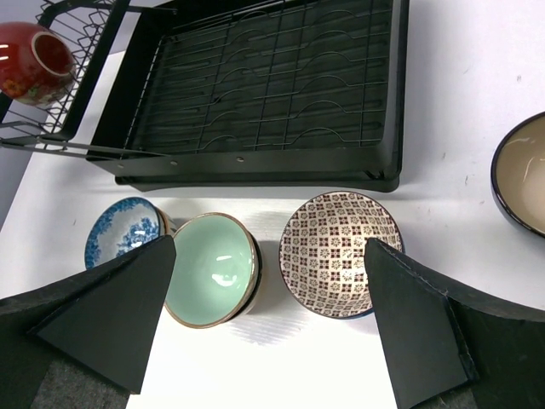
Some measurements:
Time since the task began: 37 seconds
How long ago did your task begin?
The task began 37 seconds ago.
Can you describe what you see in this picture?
Several bowls sit on a white surface beside a black dish rack, with a red piece of crockery in a wire basket and two dark gripper fingers in the foreground.
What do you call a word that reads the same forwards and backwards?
A palindrome
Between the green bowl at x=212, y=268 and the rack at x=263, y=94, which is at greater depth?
The rack.
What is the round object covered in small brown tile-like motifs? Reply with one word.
Bowl
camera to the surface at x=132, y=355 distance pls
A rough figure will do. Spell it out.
One hundred nine millimetres.
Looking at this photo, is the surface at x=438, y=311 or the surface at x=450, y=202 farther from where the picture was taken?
The surface at x=450, y=202.
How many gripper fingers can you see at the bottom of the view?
Two fingers
